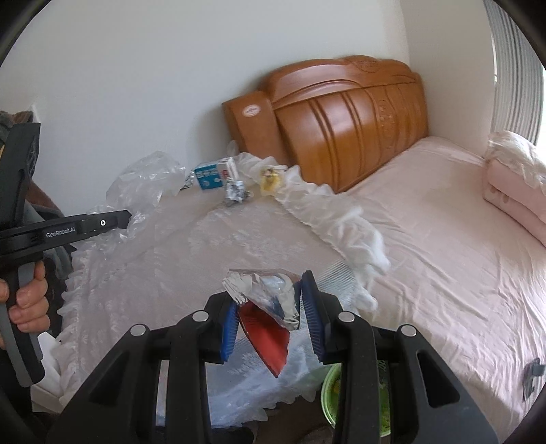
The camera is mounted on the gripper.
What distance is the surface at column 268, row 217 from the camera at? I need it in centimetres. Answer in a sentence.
The distance from the camera to the surface at column 268, row 217 is 41.3 cm.
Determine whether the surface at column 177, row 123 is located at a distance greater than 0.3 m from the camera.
yes
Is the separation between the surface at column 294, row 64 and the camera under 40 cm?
no
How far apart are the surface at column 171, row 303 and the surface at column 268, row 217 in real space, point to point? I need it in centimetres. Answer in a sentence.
Measured point to point, the surface at column 171, row 303 and the surface at column 268, row 217 are 24.2 cm apart.
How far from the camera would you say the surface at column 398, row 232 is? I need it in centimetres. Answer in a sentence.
Looking through the camera, the surface at column 398, row 232 is about 67.8 cm away.
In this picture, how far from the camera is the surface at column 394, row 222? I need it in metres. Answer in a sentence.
The surface at column 394, row 222 has a depth from the camera of 0.710 m.
